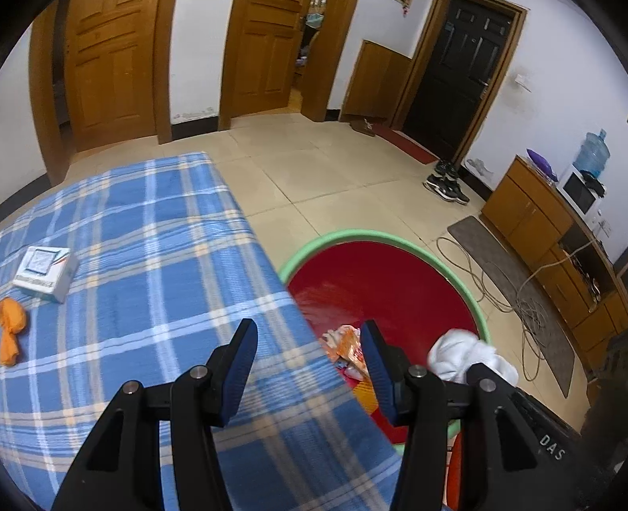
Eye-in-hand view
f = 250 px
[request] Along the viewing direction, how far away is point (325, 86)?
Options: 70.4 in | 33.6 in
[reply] 70.4 in
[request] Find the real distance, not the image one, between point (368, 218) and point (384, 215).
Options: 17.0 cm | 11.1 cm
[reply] 11.1 cm
